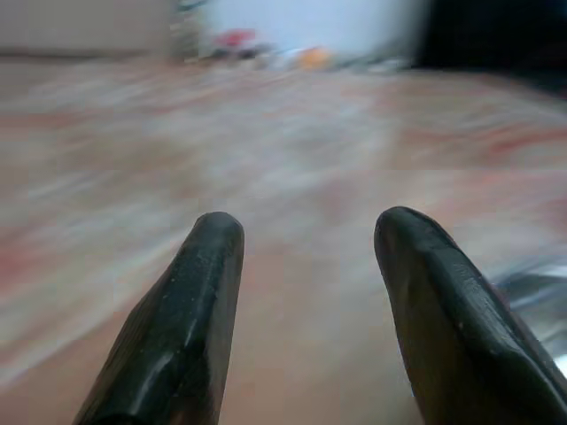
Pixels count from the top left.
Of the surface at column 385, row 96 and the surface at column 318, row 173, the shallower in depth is the surface at column 318, row 173.
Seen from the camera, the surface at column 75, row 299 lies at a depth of 185 mm.
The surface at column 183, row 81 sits 708 mm from the camera.
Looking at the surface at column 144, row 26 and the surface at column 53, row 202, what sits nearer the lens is the surface at column 53, row 202.
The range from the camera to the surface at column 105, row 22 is 836 mm.
